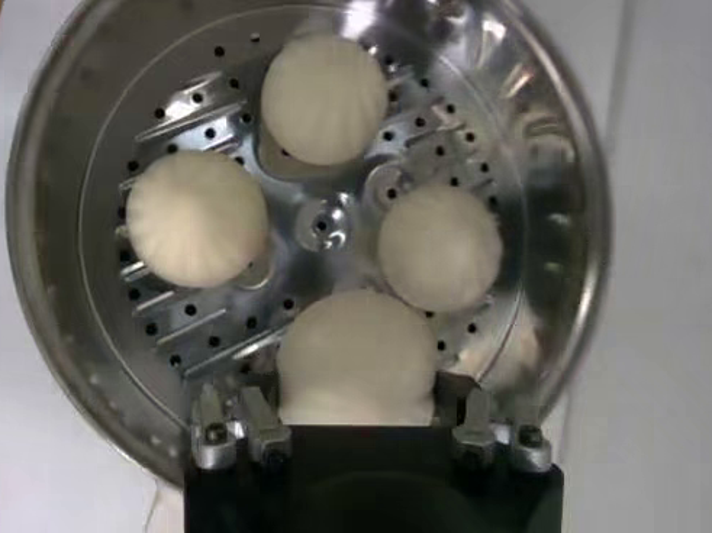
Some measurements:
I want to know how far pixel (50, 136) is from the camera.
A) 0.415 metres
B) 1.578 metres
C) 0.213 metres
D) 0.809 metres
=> C)
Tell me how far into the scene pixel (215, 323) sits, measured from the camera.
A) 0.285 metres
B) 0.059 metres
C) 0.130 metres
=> A)
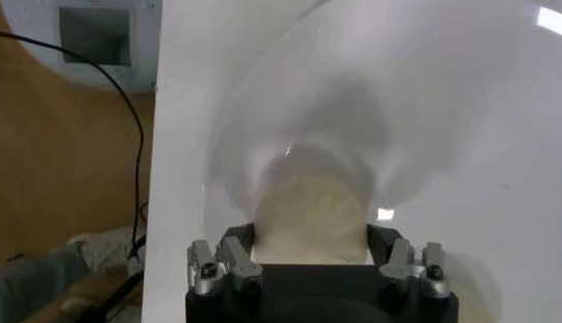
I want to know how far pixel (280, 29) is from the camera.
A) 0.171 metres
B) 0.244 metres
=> B)
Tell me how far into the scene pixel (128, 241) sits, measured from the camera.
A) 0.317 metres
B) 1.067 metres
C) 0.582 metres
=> B)
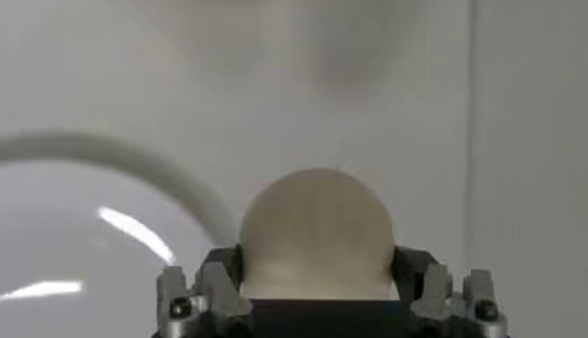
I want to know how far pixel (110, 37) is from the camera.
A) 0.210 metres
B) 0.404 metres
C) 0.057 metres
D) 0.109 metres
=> B)
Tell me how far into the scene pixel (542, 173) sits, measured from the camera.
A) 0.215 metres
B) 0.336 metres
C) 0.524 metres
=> C)
